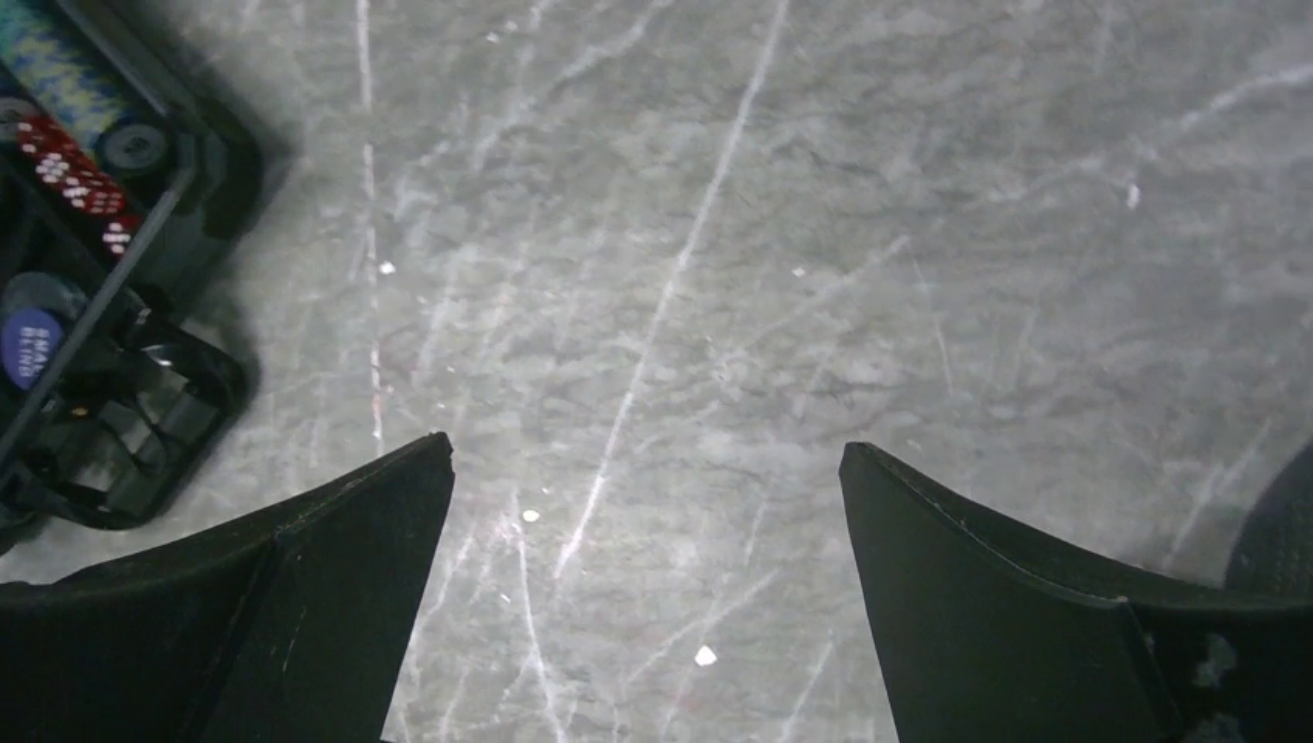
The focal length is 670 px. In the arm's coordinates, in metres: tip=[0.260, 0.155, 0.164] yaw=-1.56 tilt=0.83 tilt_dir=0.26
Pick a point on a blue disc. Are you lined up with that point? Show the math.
Blue disc: pixel (34, 332)
Going straight down, the gripper lands at: (749, 385)
Error right in the image ≈ -0.390 m
Error up in the image ≈ 0.025 m
Image right, in the arm's axes = (cos(yaw), sin(yaw)) = (cos(-1.56), sin(-1.56)) = (0.011, -1.000)
Image up, in the arm's axes = (-sin(yaw), cos(yaw)) = (1.000, 0.011)
Move = error right × image right + error up × image up = -0.390 × (0.011, -1.000) + 0.025 × (1.000, 0.011) = (0.021, 0.390) m
New position = tip + move = (0.260, 0.155) + (0.021, 0.390) = (0.281, 0.545) m
Length of the move = √(0.021² + 0.390²) = 0.391 m
Lined up (within 0.02 m)? 0.391 ≥ 0.02, so no
